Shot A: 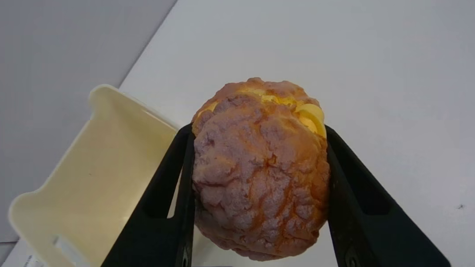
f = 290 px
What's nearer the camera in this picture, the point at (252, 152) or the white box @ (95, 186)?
the point at (252, 152)
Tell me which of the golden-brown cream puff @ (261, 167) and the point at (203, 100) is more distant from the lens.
the point at (203, 100)
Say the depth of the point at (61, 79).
approx. 30.8 cm
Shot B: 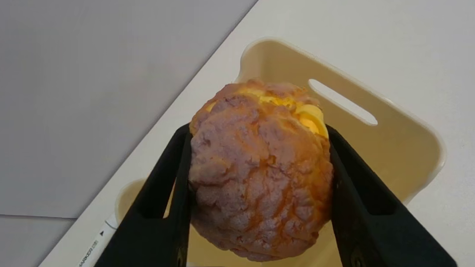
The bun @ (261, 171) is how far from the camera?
approx. 9.9 cm
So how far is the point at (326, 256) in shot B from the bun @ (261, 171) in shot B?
approx. 16.2 cm
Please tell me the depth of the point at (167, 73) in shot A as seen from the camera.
approx. 36.1 cm
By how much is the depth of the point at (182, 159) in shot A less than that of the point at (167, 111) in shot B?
18.9 cm
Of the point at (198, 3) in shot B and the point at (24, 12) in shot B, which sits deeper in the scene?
the point at (198, 3) in shot B
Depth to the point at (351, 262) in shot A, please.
approx. 8.7 cm
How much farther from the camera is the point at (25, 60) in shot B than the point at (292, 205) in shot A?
8.2 cm
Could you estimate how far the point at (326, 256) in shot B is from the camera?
approx. 22.3 cm
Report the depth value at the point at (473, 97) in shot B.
approx. 22.7 cm
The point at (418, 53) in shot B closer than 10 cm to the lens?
no
